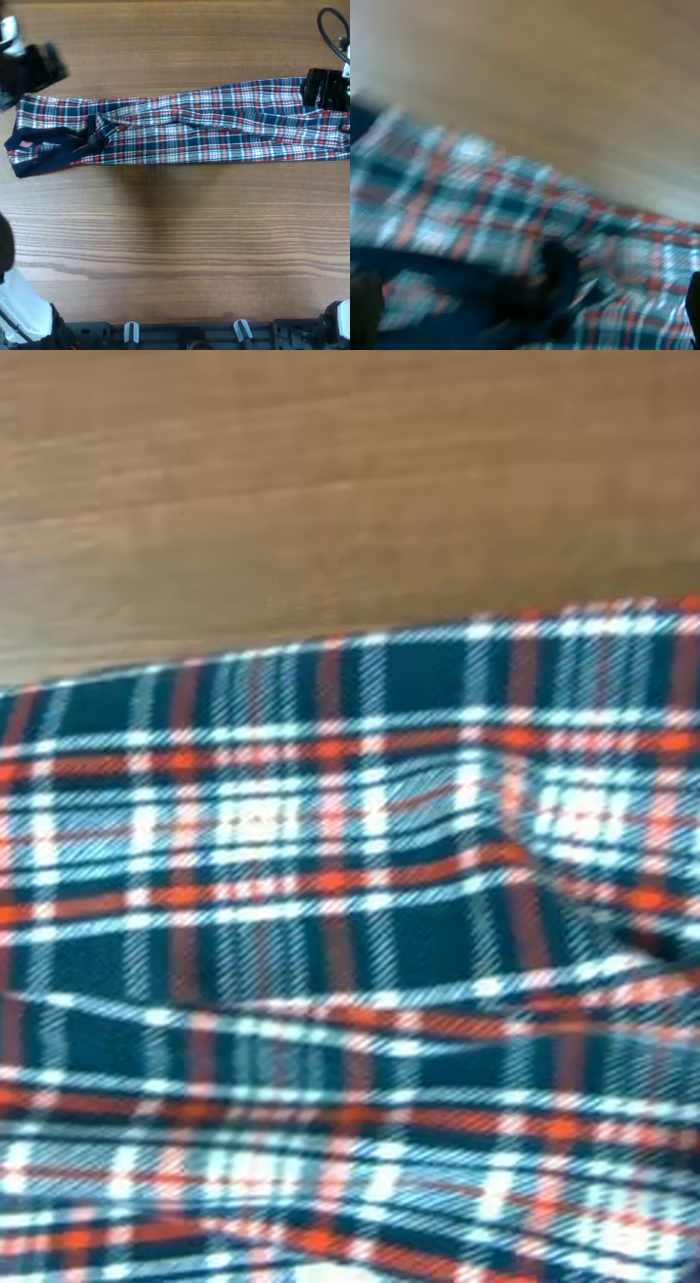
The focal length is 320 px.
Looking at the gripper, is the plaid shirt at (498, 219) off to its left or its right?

left

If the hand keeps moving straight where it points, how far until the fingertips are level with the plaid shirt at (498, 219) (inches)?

5.3 inches

